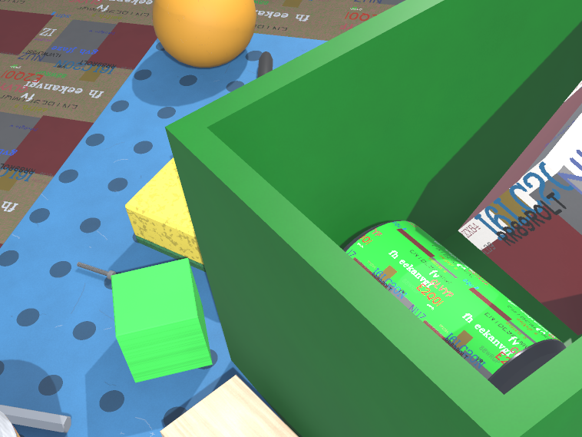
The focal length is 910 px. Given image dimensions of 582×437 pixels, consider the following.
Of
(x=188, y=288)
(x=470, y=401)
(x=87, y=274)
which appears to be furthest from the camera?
(x=87, y=274)

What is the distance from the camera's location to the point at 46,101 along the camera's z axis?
2.198 m

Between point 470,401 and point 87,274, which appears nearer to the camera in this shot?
point 470,401

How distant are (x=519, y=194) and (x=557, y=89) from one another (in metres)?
0.232

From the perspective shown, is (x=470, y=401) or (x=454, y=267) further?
(x=454, y=267)

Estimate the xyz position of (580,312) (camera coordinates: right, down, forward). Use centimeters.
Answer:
(11.2, 3.6, 34.9)

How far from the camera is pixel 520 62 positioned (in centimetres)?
49.3

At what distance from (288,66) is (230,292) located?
0.111 m

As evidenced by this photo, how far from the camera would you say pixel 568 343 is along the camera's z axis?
0.484 meters

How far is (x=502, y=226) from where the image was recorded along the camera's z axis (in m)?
0.342

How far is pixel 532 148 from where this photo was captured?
360 mm

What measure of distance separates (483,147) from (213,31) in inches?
9.36

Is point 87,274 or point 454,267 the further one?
point 87,274

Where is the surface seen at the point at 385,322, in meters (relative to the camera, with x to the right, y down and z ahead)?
(0.031, 0.035, 0.300)

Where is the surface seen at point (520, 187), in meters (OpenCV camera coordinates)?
(0.080, -0.011, 0.317)

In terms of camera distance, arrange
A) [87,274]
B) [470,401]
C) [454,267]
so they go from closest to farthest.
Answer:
[470,401] < [454,267] < [87,274]

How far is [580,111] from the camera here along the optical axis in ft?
1.031

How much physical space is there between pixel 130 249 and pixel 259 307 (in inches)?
7.64

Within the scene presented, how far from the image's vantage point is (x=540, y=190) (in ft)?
1.020

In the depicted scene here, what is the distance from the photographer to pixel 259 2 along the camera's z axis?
2.394 m

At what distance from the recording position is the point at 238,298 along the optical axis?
42.7 centimetres

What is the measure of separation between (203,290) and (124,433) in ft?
0.335

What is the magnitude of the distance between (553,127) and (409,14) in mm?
104
